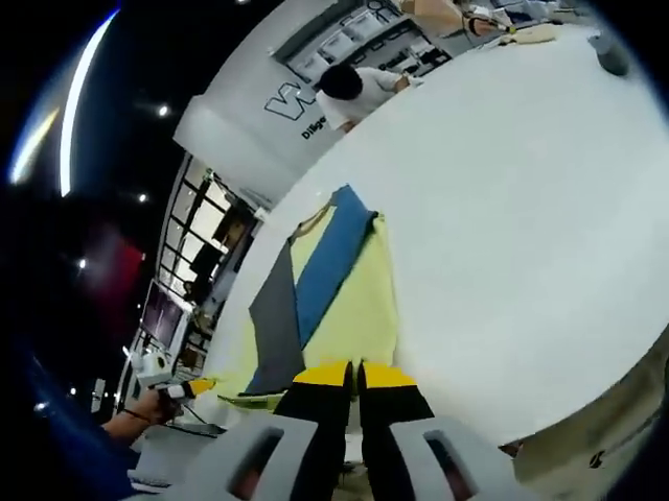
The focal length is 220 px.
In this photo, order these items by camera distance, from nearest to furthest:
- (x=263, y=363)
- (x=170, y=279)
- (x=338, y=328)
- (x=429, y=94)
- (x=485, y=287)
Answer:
(x=485, y=287)
(x=338, y=328)
(x=263, y=363)
(x=429, y=94)
(x=170, y=279)

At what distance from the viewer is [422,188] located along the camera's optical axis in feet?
0.83

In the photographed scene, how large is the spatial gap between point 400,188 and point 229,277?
8.602 feet

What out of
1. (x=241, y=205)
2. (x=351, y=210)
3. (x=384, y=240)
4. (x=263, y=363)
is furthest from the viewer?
(x=241, y=205)

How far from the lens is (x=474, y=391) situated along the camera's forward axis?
0.09 meters

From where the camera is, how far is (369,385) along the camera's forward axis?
8.4cm

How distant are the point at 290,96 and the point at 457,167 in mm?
3008

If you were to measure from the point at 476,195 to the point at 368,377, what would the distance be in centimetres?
18.4

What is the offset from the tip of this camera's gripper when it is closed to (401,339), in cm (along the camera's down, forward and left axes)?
(0.7, 3.0, -3.2)

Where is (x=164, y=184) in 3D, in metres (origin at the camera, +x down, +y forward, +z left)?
(-1.443, 3.014, 3.506)

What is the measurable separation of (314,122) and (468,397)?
3.13 metres

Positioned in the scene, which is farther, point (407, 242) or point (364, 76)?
point (364, 76)

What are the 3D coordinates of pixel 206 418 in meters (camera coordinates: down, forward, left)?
(0.422, 0.377, 0.367)

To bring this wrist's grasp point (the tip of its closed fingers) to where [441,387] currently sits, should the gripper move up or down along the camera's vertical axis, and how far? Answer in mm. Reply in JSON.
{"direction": "down", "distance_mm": 26}

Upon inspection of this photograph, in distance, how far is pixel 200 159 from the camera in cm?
245.1

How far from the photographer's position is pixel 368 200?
0.35 m

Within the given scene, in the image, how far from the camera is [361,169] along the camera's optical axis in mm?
480

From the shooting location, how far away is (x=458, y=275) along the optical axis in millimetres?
152

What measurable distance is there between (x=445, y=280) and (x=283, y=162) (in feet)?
10.03

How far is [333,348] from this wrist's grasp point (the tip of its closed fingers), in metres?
0.08

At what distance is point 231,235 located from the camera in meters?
2.62

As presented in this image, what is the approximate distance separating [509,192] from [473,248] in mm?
66

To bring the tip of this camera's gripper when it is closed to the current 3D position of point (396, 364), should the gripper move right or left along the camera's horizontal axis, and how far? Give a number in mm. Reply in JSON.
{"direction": "right", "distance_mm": 27}

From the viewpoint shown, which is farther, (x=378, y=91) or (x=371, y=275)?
(x=378, y=91)

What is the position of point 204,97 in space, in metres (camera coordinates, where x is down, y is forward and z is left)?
(-2.198, 1.919, 1.924)

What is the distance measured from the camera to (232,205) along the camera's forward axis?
2786 millimetres
